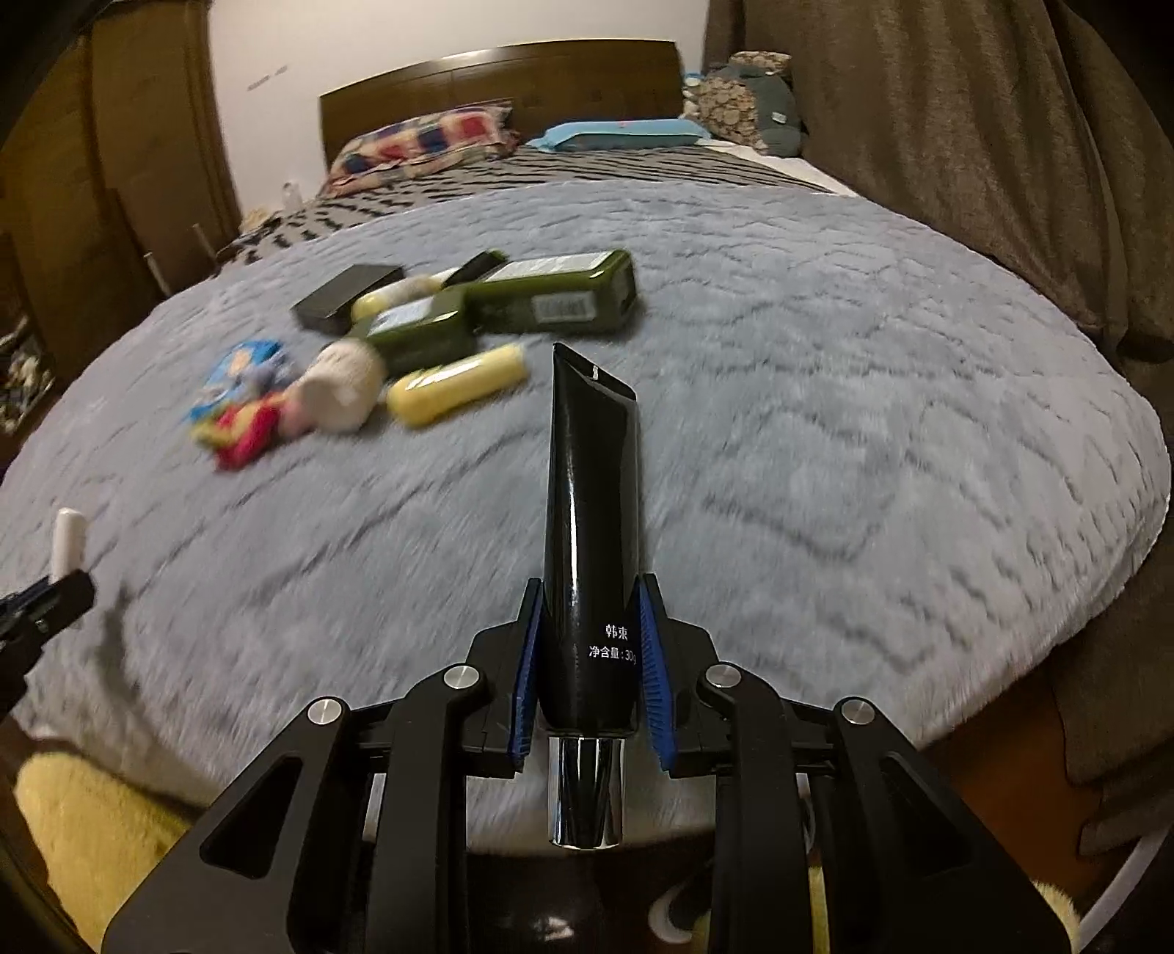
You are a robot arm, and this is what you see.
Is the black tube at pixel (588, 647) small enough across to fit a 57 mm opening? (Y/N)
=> Y
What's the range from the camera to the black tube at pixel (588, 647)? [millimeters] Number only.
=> 96
